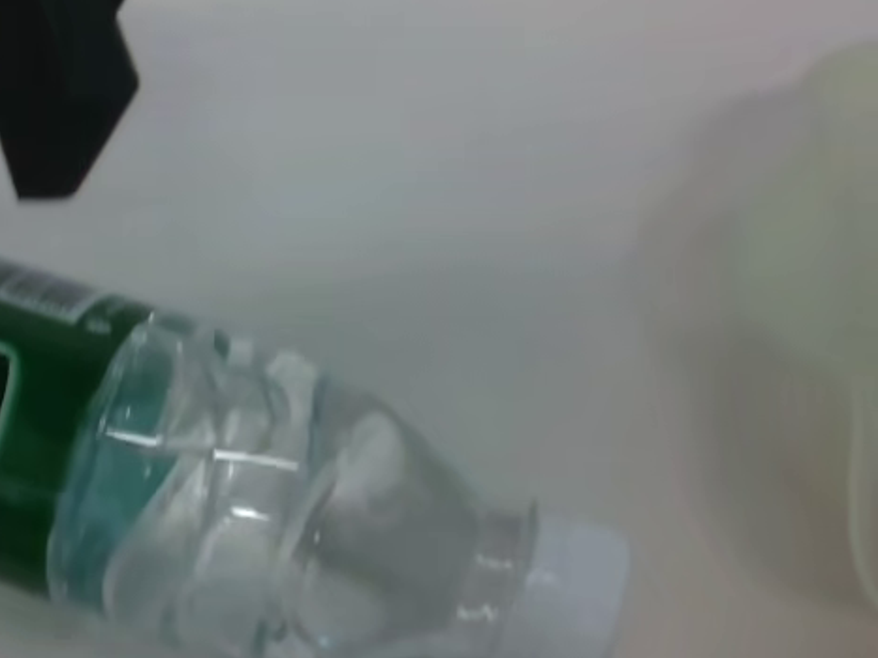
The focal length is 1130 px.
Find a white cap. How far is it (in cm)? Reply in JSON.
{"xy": [563, 623], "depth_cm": 19.9}
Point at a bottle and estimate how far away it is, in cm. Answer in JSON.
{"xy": [145, 469], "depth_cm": 19.7}
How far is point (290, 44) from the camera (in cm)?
34.7
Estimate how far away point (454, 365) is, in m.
0.274
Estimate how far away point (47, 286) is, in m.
0.215
